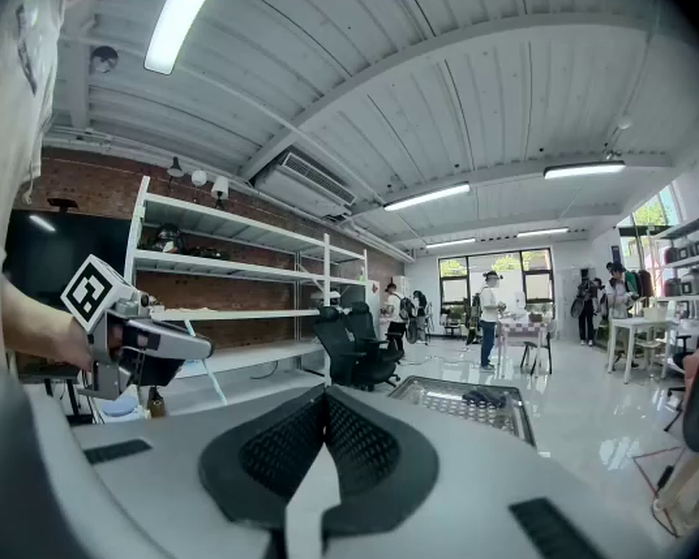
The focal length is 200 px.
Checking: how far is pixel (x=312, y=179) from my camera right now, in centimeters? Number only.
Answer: 227.3
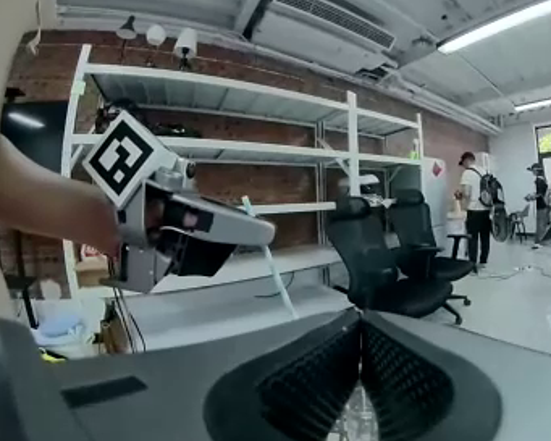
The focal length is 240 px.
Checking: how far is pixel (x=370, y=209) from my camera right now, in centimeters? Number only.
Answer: 180.8
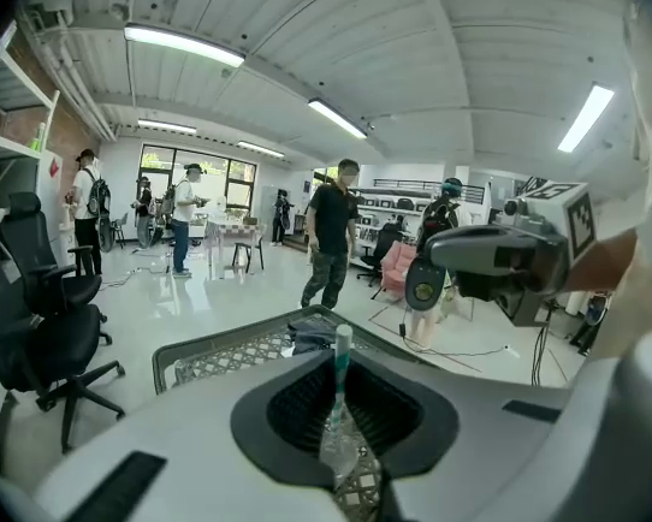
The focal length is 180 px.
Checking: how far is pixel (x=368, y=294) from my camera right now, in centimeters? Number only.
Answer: 268.3
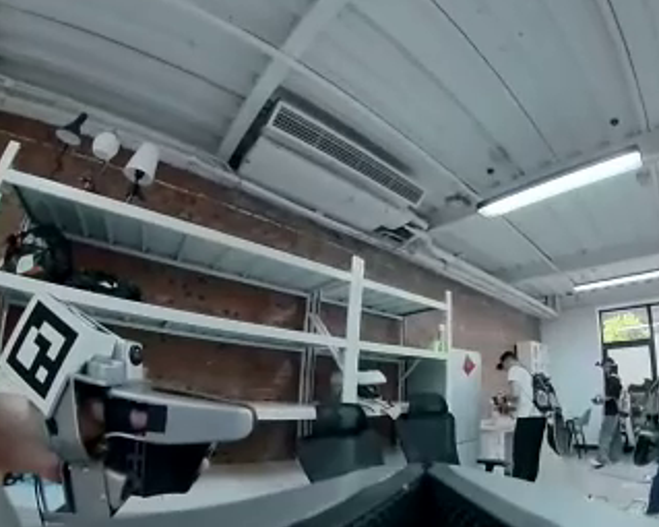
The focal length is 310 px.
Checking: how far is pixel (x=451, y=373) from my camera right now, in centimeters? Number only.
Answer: 232.2
